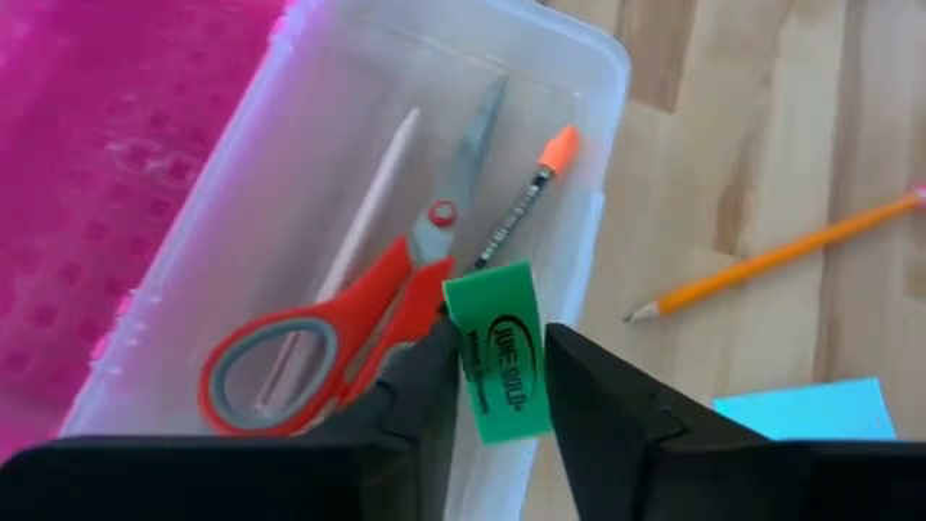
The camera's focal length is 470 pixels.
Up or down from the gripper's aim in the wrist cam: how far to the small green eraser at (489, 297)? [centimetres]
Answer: Up by 1.4cm.
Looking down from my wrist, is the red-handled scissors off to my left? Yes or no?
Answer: Yes.
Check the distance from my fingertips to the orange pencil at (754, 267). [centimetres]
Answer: Roughly 15.8cm.
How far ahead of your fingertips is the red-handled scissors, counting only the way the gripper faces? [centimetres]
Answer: Roughly 7.3cm.
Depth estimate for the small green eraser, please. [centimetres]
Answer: Roughly 10.3cm.
